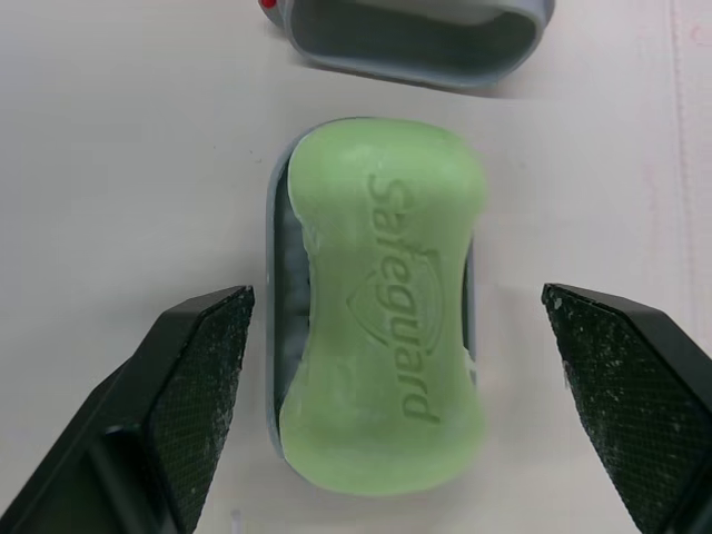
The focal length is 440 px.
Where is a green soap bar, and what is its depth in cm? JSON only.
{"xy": [384, 333], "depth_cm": 9.1}
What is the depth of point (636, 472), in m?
0.07
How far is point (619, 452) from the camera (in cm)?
7.3
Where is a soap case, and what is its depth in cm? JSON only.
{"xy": [272, 333], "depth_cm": 10.8}
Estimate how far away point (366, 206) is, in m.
0.09
